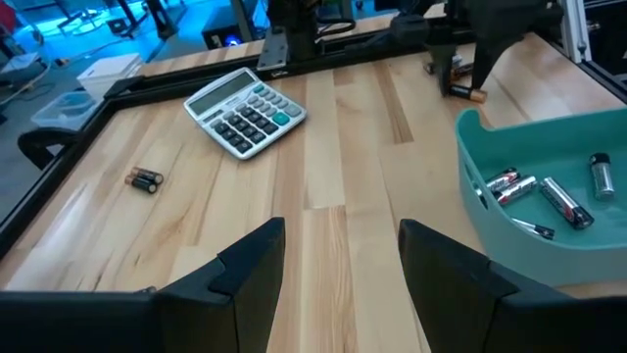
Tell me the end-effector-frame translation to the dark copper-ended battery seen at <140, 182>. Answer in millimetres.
Move the gripper 238 mm to the left, 87 mm down and 284 mm forward.

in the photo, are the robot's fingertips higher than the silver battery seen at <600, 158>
No.

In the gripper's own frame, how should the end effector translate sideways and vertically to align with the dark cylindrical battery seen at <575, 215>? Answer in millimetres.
To center the dark cylindrical battery seen at <575, 215> on the tool axis, the gripper moves 202 mm to the right and 60 mm down.

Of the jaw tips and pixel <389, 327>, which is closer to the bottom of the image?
Pixel <389, 327> is closer to the bottom edge than the jaw tips.

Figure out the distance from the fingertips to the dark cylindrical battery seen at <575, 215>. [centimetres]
Around 25.1 cm, I'd say.

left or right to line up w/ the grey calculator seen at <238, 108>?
Looks like left.

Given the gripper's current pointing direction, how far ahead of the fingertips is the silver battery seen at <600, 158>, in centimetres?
18.0 cm or so.

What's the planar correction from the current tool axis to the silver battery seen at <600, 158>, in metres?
The sideways and vertical offset from the gripper's axis to the silver battery seen at <600, 158> is 0.248 m to the right and 0.024 m down.

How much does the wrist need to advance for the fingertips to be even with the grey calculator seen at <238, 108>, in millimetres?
368 mm ahead.

